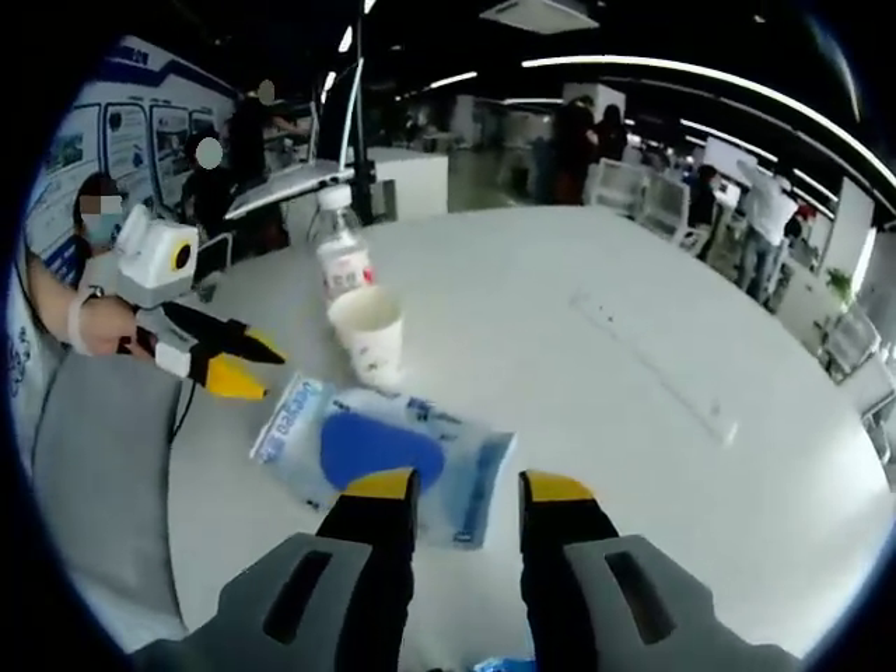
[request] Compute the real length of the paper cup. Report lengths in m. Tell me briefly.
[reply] Roughly 0.100 metres at its longest.
